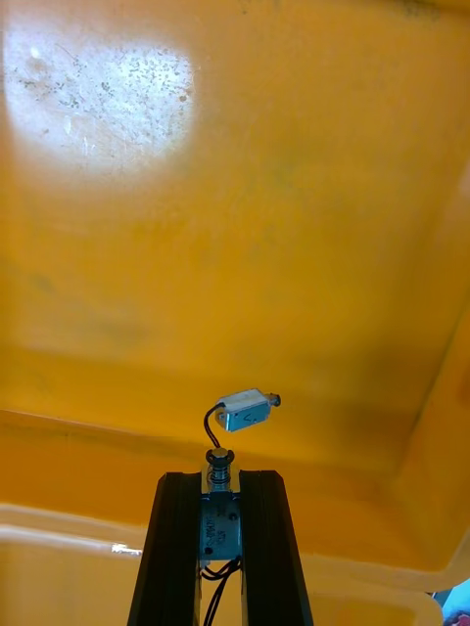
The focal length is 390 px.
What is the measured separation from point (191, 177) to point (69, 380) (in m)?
0.154

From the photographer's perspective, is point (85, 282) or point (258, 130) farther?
point (85, 282)

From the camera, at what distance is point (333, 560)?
0.686 feet

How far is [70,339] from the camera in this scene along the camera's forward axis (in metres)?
0.243

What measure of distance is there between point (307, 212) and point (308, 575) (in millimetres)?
203

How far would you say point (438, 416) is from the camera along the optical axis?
23.6 cm

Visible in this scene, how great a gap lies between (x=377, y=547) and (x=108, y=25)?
31.2 centimetres

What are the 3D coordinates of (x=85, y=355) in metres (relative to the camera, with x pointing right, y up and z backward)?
(-0.090, -0.033, -0.246)

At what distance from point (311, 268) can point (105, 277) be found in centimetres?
12.1

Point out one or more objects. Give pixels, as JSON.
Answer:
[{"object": "black wire", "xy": [206, 422]}]

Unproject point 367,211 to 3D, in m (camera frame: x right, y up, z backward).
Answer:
(0.077, 0.050, -0.209)

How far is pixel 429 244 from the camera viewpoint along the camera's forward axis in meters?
0.213

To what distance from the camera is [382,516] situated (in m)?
0.239

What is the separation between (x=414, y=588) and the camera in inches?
8.39

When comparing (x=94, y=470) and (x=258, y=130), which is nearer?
(x=258, y=130)

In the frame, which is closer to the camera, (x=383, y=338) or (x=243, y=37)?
(x=243, y=37)

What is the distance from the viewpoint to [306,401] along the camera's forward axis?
0.252 meters

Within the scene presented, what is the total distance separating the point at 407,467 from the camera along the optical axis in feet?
0.844
